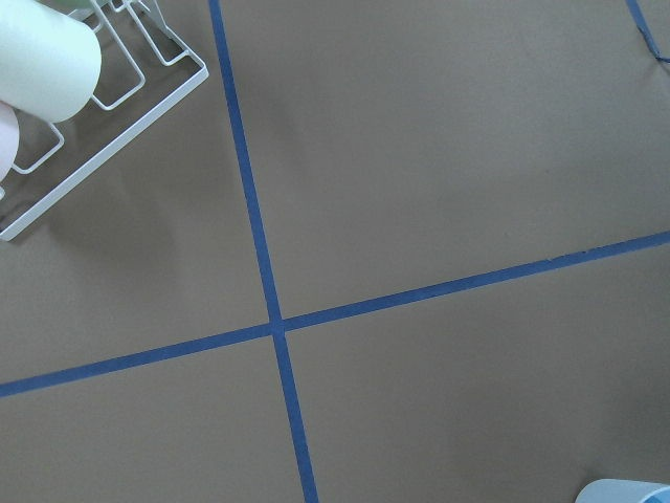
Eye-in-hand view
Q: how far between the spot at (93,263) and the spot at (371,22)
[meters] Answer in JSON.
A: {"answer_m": 0.332}
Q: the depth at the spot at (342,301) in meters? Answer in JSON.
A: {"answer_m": 0.400}
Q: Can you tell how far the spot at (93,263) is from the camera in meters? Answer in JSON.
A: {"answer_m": 0.402}
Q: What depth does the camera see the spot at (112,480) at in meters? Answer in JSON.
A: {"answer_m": 0.364}
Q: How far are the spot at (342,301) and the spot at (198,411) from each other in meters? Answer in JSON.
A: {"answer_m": 0.141}
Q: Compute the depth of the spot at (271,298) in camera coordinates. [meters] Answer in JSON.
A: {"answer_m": 0.399}
